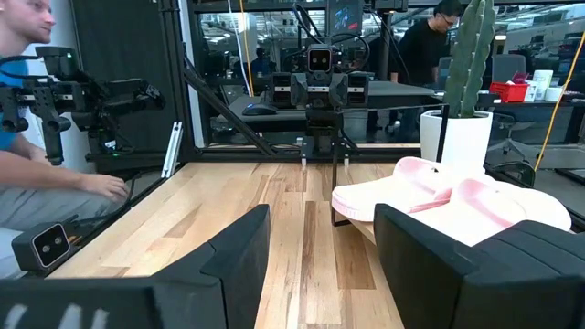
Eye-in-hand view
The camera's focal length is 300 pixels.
the pink slides at (x=439, y=201) fingertip range	33.8 cm
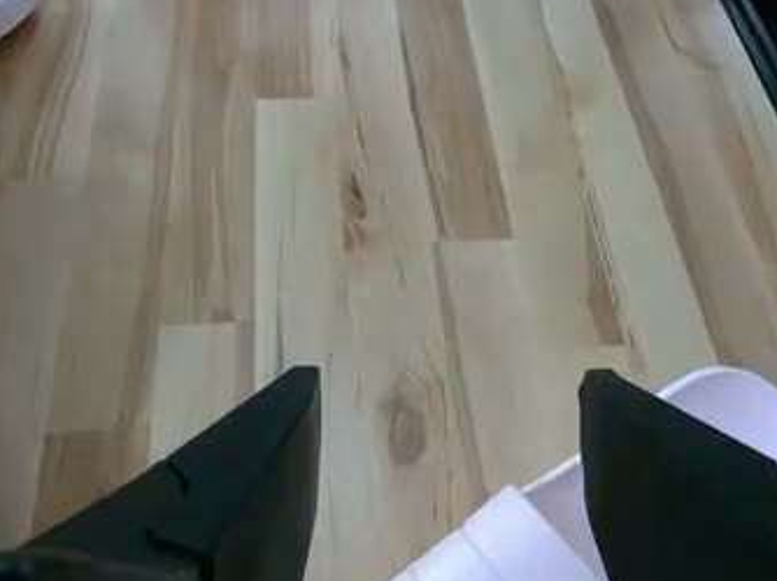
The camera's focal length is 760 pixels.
the pink slide at (x=578, y=572) fingertip range	16.3 cm
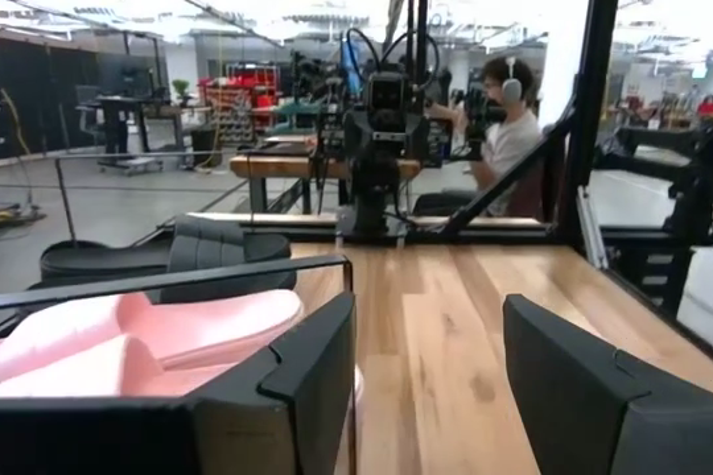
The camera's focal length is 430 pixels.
the pink slide at (x=132, y=346) fingertip range	24.5 cm
